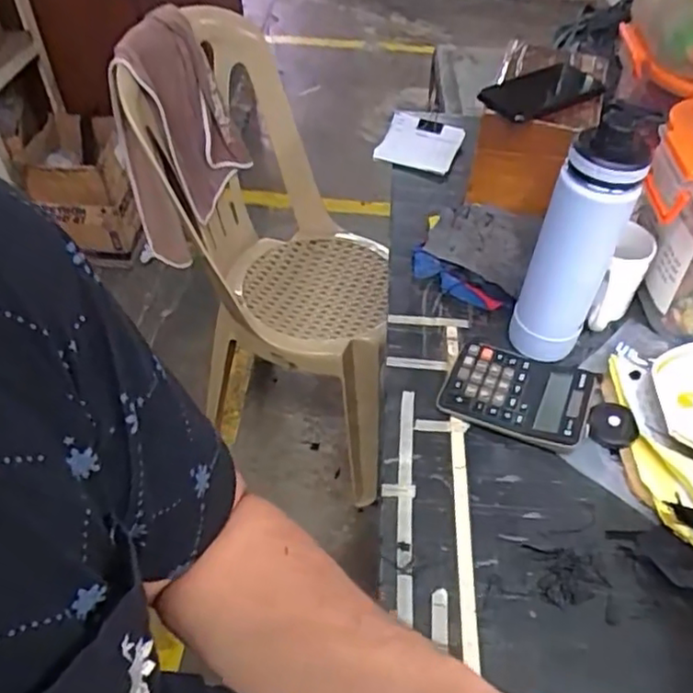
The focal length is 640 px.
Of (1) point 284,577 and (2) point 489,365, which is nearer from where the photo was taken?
(1) point 284,577

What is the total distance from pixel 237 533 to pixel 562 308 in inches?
17.56

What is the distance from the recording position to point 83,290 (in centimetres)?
26.9

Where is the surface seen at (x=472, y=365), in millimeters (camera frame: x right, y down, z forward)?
(135, 20, 670)

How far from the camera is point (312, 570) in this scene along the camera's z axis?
0.351 m

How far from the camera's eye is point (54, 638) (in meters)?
0.239

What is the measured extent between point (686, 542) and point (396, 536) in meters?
0.255

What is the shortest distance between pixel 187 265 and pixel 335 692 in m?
1.138

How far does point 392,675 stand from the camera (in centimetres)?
28.0

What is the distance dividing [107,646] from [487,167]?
2.485 ft

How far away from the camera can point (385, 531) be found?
1.856ft

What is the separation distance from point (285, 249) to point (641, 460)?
0.951 meters

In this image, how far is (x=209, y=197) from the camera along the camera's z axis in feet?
4.154

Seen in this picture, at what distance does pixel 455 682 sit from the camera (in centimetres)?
26.3

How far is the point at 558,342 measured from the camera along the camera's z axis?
0.673 metres

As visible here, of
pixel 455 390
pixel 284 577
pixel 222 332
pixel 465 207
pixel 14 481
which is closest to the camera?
pixel 14 481

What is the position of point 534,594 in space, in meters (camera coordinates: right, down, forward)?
(0.156, 0.205, 0.517)

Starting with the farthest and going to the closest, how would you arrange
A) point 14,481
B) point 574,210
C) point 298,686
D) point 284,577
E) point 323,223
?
point 323,223 > point 574,210 > point 284,577 > point 298,686 > point 14,481

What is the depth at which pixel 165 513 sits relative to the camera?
1.075 feet

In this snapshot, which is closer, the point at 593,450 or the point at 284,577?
the point at 284,577

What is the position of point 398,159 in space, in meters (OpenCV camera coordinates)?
(0.079, -0.281, 0.961)

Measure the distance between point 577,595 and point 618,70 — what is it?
0.799 metres

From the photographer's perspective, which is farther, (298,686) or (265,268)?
(265,268)
